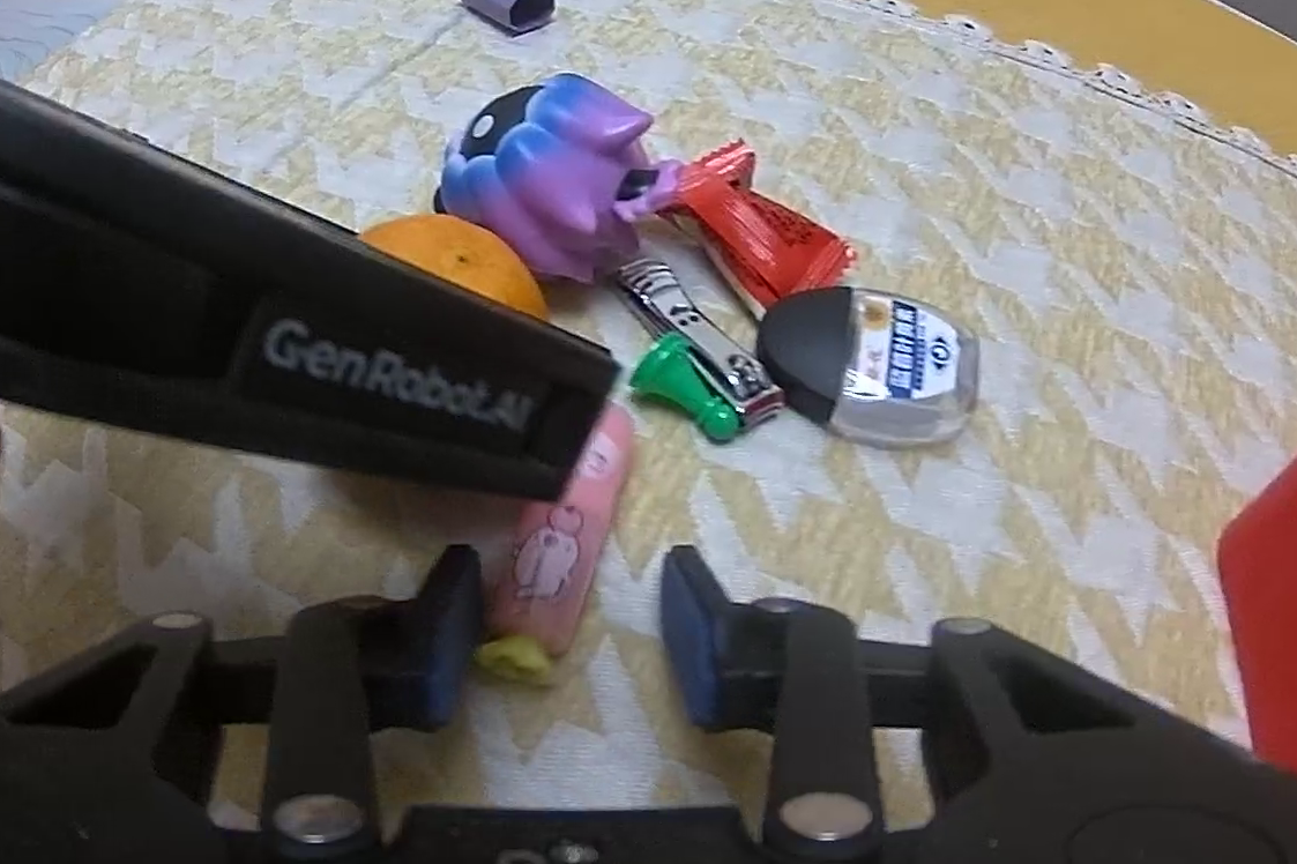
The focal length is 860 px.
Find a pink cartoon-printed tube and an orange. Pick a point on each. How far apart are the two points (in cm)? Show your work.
Pink cartoon-printed tube: pixel (545, 580), depth ≈ 15.2 cm
Orange: pixel (449, 246), depth ≈ 15.6 cm
Difference across the image ≈ 6.3 cm
Depth difference = 15.6 − 15.2 = 0.4 cm
Straight-line distance = √(difference across the image² + depth difference²) = √(6.3² + 0.4²) = 6.3 cm
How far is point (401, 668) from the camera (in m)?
0.09
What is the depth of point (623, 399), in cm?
19.8
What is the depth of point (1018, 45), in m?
0.31
